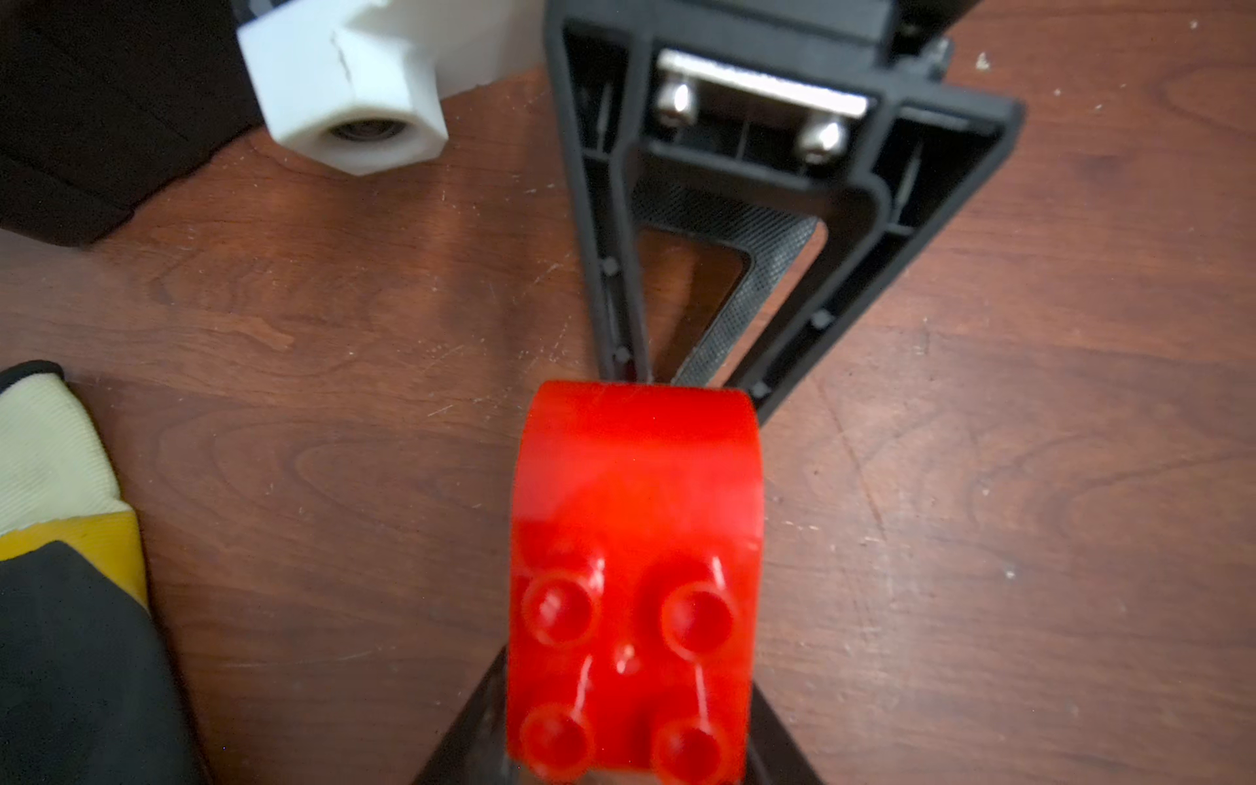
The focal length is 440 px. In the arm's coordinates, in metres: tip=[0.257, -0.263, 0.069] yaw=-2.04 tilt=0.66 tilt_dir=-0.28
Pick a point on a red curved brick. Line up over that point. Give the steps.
Red curved brick: pixel (632, 544)
Where the gripper would land: (619, 652)
Offset right in the picture: about 0.007 m
Offset up in the picture: about 0.025 m
Picture right, in the arm's axes = (cos(yaw), sin(yaw)) = (cos(-2.04), sin(-2.04)) = (-0.452, -0.892)
Picture up, in the arm's axes = (-sin(yaw), cos(yaw)) = (0.892, -0.452)
Move = offset right * picture right + offset up * picture up = 0.007 * (-0.452, -0.892) + 0.025 * (0.892, -0.452) = (0.019, -0.018) m
Goal = tip + move = (0.257, -0.263) + (0.019, -0.018) = (0.276, -0.281) m
Distance to move = sqrt(0.019^2 + (-0.018)^2) = 0.026 m
Lined up before the move (within 0.02 m)? 0.026 >= 0.02, so no
